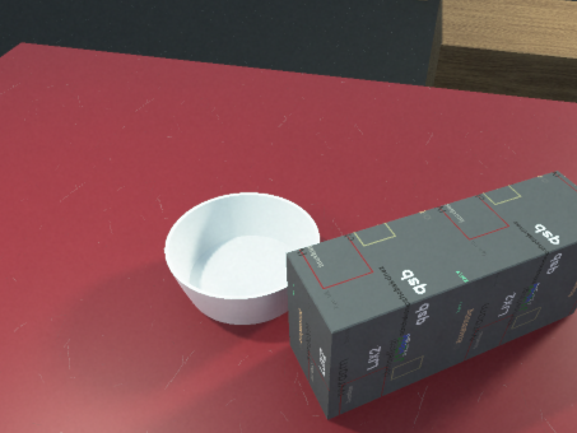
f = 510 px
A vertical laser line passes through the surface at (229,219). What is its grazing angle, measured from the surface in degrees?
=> 13 degrees
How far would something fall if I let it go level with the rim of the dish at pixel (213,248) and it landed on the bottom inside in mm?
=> 42 millimetres
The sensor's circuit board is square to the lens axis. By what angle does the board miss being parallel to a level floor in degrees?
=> 49 degrees
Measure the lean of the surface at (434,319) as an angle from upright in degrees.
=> 0 degrees
